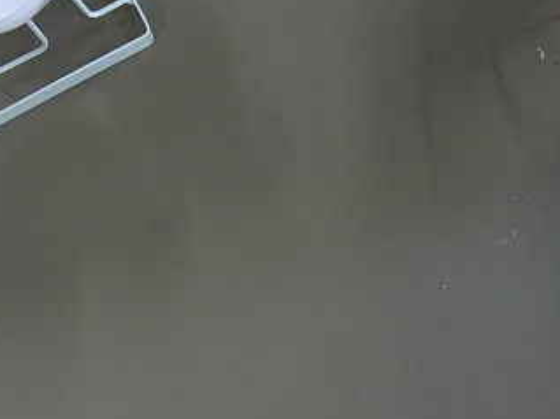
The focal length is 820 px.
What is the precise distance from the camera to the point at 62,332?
45.6 centimetres

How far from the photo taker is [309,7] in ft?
1.597

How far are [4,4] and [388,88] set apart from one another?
227 mm

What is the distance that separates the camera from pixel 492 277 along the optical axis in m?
0.459

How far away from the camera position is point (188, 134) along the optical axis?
0.475 meters

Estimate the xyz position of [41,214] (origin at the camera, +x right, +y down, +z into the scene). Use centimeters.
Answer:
(-13.8, 0.3, 46.8)

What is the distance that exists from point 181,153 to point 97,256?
0.077 meters

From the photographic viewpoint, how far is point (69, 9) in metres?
0.487

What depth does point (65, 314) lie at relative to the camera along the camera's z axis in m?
0.458

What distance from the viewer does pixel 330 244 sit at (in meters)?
0.463

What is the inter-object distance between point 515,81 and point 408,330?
6.14 inches

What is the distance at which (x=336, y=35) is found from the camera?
19.04 inches

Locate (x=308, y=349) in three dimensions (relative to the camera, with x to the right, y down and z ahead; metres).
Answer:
(0.016, 0.078, 0.453)

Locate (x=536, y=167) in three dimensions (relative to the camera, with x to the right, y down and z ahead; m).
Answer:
(0.144, -0.024, 0.469)

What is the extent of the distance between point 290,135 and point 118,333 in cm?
15.0

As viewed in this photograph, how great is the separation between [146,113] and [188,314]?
12.1 centimetres

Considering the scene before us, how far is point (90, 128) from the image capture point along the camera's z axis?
476mm

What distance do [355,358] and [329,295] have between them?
1.49 inches
